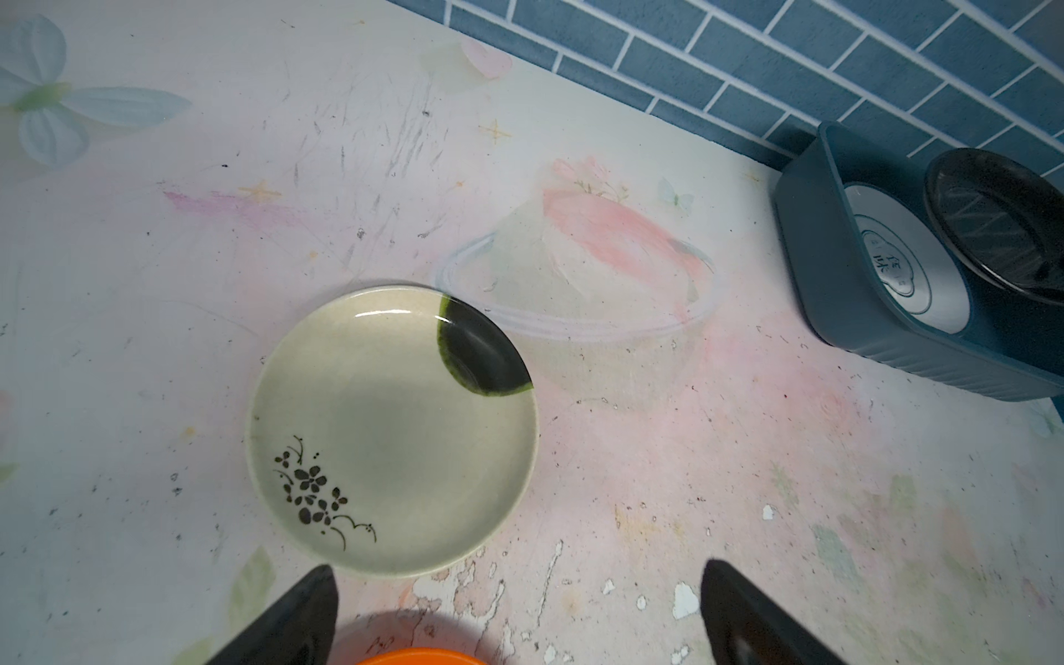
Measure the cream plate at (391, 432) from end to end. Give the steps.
Physical size ~ 15.2 cm
Opposite edges: (293, 330), (494, 531)
Size in the image = sqrt((494 - 293)**2 + (531 - 330)**2) = 284 px
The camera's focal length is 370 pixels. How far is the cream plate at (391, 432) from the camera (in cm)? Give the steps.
Distance from the camera = focal length * physical size / size in the image = 370 * 15.2 / 284 = 19.8 cm
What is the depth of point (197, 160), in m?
0.241
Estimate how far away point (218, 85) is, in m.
0.267
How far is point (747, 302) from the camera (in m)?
0.364
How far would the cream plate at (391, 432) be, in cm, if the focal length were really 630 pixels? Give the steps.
Distance from the camera = focal length * physical size / size in the image = 630 * 15.2 / 284 = 33.7 cm
